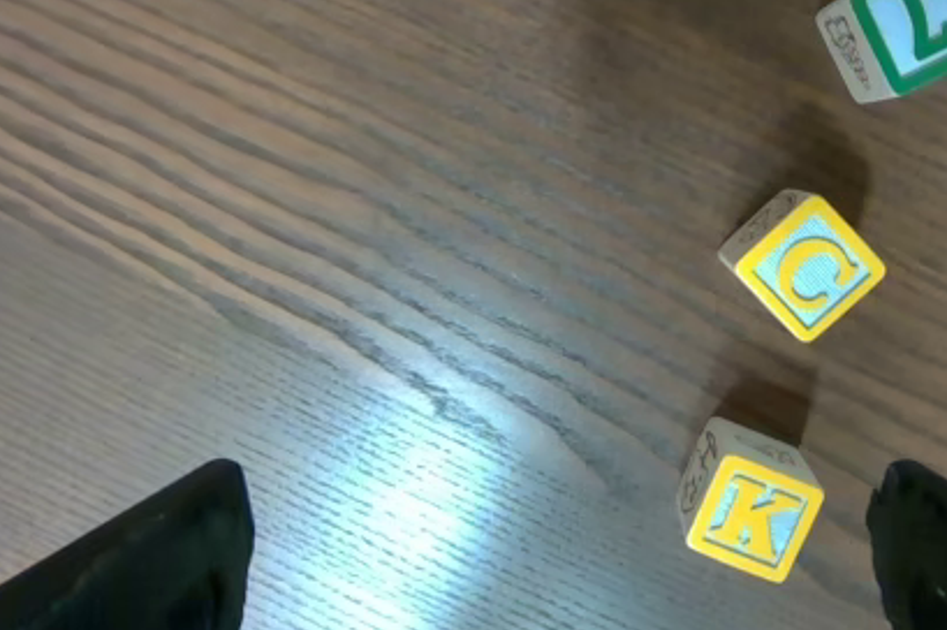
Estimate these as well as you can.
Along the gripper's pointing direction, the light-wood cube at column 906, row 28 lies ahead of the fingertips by 12.4 centimeters.
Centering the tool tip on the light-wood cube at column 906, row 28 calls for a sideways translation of 9.0 centimeters right.
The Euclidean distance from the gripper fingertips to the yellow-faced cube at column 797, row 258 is 12.5 centimeters.
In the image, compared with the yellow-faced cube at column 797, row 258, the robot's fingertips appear lower.
